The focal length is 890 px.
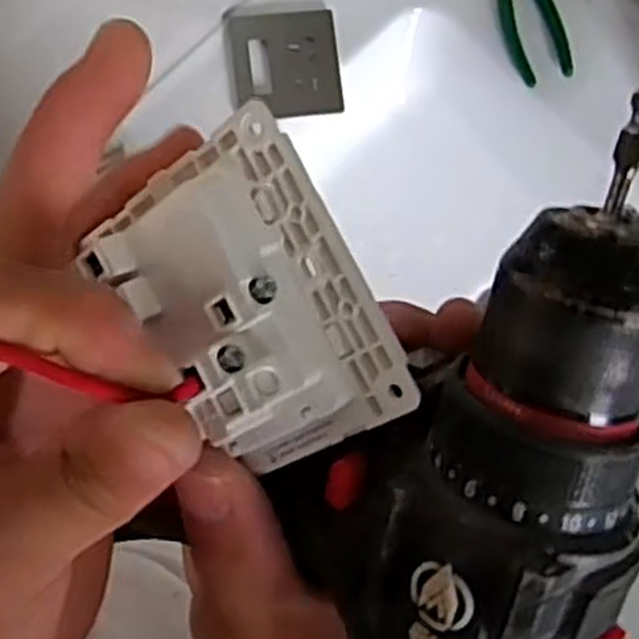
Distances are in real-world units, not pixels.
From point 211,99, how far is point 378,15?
15.1 cm

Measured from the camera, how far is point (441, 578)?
0.664 ft

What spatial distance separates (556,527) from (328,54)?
1.897 feet

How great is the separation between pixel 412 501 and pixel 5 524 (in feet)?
0.30

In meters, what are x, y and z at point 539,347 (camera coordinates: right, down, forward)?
(0.047, 0.006, 0.193)

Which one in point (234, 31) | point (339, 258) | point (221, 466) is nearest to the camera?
point (339, 258)

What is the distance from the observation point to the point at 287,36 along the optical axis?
710 mm

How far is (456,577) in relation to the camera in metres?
0.20

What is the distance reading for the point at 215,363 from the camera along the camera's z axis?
0.678 ft

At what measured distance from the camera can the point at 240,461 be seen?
0.787ft

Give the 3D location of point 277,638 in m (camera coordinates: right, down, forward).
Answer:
(-0.012, 0.088, 0.252)

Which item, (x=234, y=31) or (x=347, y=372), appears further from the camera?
(x=234, y=31)

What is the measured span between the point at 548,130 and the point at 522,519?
59.0cm

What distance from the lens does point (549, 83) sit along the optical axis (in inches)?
28.45

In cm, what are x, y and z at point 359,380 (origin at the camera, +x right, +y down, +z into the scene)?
(1.0, 1.5, 21.5)

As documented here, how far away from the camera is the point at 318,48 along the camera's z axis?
0.71 m

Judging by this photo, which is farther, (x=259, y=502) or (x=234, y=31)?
(x=234, y=31)

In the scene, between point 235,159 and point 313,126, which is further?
point 313,126

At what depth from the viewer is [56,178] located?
0.21m

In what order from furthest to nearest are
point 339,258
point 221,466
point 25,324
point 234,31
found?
point 234,31 > point 221,466 > point 339,258 > point 25,324

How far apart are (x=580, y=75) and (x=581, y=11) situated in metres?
0.06

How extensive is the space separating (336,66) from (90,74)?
0.53 meters

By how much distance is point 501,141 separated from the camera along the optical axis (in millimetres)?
739
